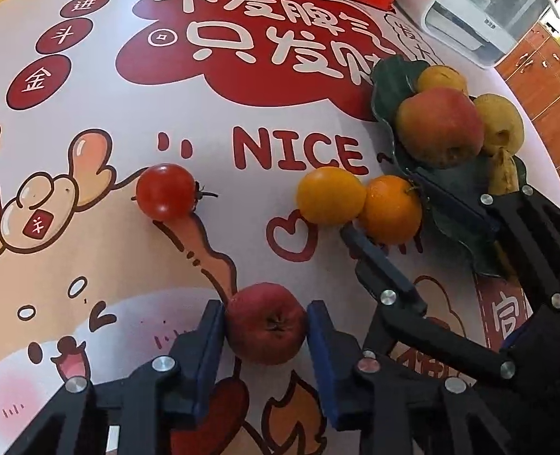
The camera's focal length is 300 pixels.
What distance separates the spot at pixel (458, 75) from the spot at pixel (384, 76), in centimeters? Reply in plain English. About 7.9 centimeters apart.
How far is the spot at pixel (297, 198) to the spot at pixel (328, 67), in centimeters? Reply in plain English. They're about 15.5 centimeters apart.
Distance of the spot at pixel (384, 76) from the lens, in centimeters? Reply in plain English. The depth is 21.6 centimeters.
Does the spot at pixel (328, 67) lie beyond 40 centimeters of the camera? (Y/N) N.
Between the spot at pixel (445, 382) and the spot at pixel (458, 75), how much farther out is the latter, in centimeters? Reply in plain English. About 14.4 centimeters further away.
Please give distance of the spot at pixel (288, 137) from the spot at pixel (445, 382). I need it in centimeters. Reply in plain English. About 16.0 centimeters apart.
